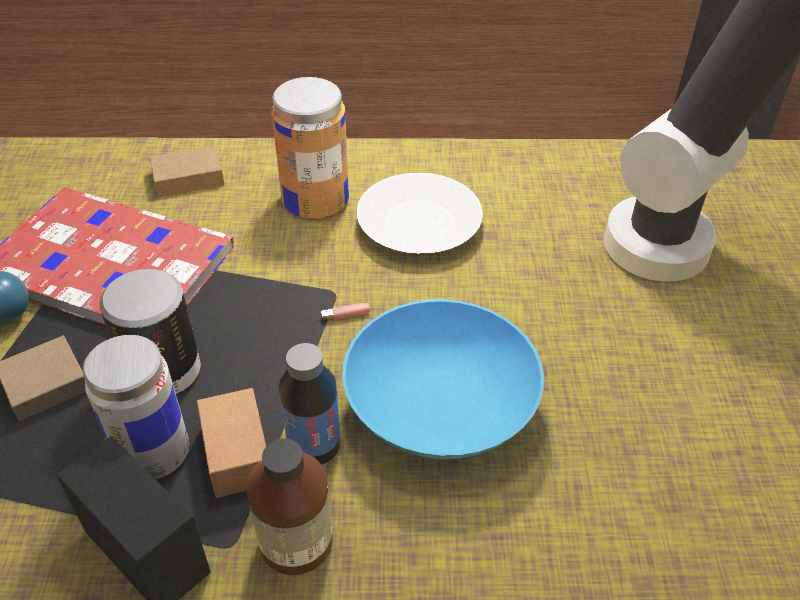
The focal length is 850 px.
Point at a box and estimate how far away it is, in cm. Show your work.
Pixel: (231, 439)
Edge pixels: (223, 394), (244, 490)
Apparent size = √((244 − 223)² + (490 − 394)²) = 98 px
Real size ≈ 8.9 cm
Depth = focal length × real size / apparent size = 850 × 8.9 / 98 = 77.2 cm
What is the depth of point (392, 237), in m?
0.984
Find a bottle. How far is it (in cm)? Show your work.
Pixel: (290, 508)
Edge pixels: (251, 511), (328, 502)
Apparent size = √((328 − 251)² + (511 − 502)²) = 78 px
Real size ≈ 5.9 cm
Depth = focal length × real size / apparent size = 850 × 5.9 / 78 = 64.3 cm
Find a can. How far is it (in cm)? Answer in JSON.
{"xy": [154, 319], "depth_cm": 74.7}
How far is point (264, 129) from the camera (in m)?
2.452
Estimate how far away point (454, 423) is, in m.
0.799
